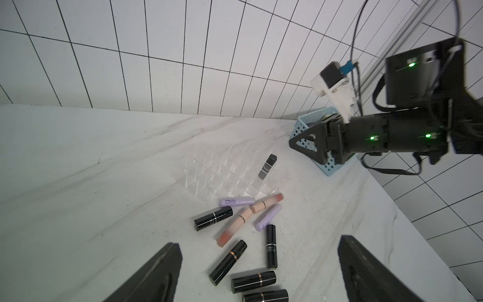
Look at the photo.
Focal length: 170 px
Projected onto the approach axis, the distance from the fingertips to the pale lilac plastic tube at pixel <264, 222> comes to 201 millimeters.
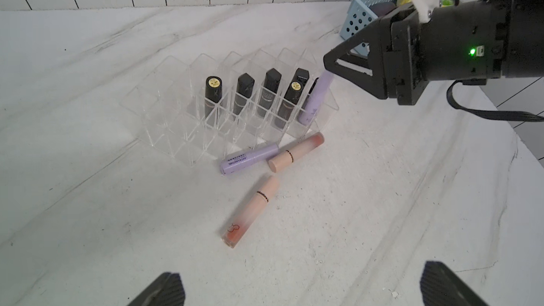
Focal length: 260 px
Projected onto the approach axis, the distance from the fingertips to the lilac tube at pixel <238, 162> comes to 216 millimeters.
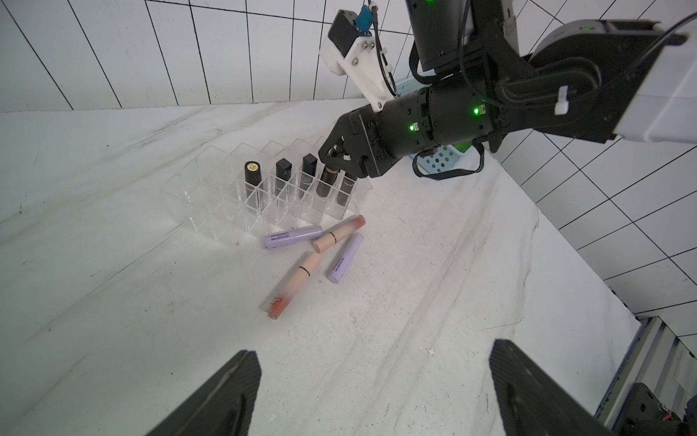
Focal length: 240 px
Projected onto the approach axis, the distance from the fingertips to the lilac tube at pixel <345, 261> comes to 222 millimeters.
